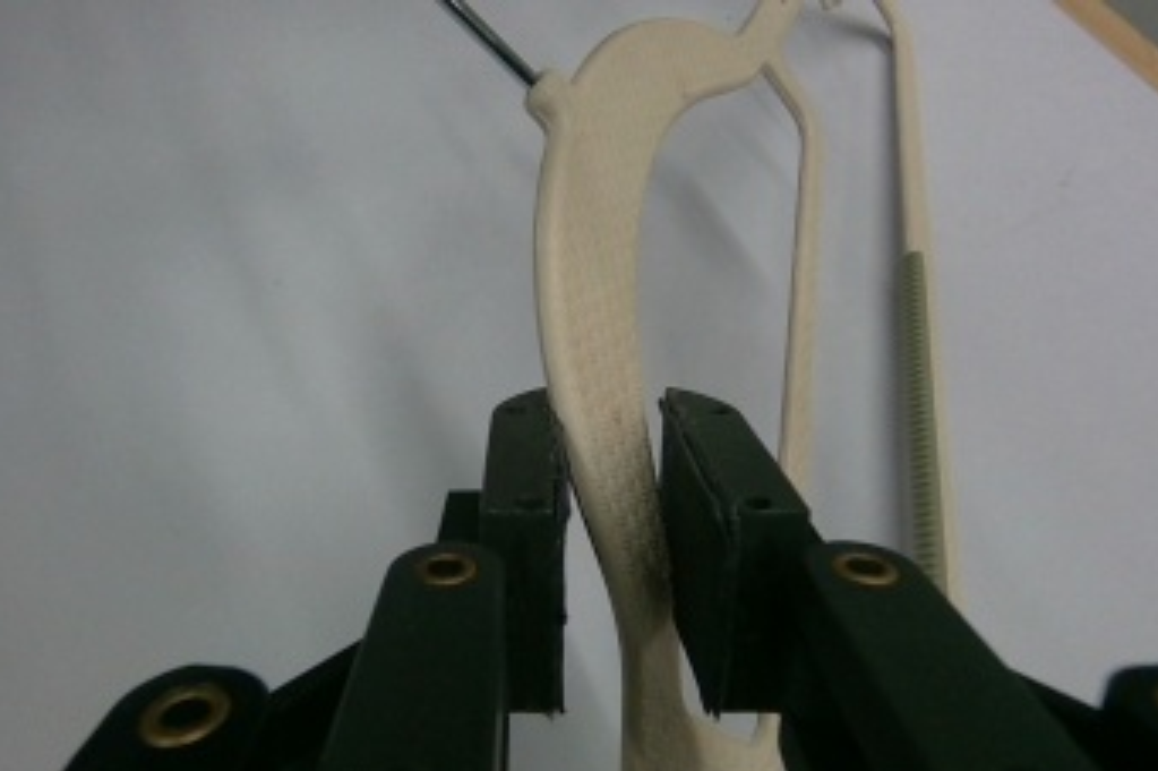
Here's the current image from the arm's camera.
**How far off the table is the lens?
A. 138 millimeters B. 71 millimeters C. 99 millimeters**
A. 138 millimeters

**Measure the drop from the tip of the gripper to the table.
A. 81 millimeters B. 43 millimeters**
B. 43 millimeters

